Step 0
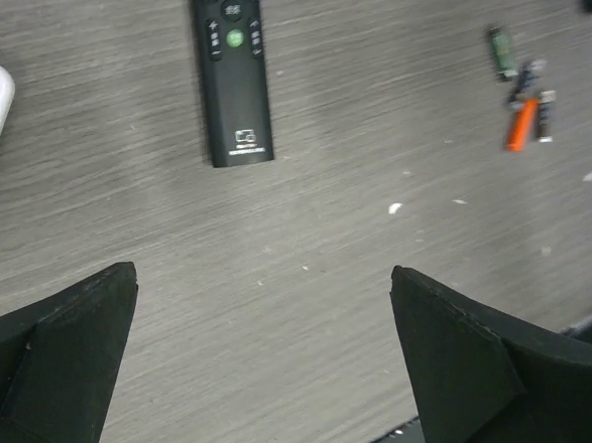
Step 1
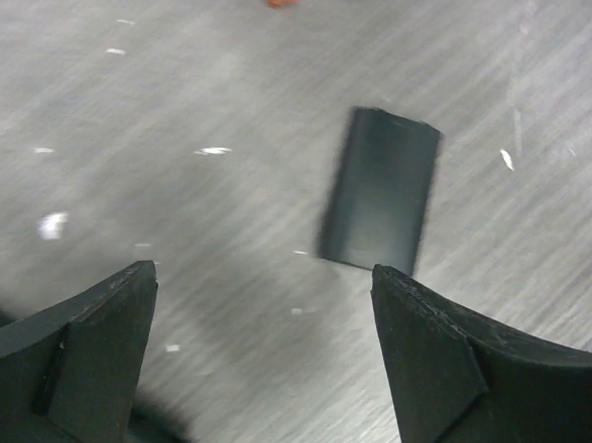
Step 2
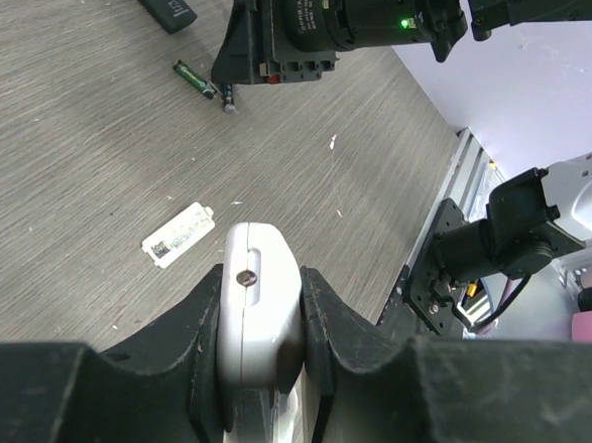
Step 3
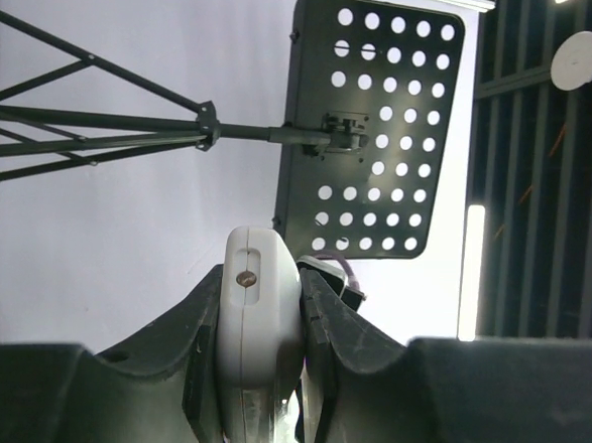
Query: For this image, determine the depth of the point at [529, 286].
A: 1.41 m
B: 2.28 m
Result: B
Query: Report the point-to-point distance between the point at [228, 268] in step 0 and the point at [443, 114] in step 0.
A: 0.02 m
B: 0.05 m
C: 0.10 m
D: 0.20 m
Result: D
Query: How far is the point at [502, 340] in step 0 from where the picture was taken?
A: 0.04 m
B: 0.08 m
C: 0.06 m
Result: B
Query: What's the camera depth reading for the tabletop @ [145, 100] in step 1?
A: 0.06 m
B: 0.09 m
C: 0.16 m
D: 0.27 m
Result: C
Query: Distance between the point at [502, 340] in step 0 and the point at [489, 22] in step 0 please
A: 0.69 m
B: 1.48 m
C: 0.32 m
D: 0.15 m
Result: C
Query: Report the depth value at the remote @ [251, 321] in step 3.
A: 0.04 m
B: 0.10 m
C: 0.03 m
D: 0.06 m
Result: B
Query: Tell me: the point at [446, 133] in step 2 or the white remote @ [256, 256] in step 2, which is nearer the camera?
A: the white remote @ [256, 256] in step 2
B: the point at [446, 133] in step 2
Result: A
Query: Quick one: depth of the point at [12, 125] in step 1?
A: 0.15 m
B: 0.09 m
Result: A
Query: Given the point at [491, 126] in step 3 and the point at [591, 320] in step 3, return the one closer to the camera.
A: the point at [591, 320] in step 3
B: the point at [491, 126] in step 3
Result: A
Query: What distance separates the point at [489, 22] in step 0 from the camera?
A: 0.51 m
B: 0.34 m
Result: B
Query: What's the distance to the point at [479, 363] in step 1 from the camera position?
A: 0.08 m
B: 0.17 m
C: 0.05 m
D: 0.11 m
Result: A
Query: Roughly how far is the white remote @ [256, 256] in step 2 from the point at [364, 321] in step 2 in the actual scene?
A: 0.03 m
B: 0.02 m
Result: A
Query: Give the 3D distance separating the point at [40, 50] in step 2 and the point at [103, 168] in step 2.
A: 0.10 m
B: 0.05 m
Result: A
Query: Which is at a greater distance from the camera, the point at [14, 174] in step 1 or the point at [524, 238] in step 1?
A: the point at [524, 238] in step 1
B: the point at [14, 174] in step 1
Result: A
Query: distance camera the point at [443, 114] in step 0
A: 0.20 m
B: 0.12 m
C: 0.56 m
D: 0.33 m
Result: D
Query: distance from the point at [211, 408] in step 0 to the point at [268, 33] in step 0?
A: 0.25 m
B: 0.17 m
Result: A
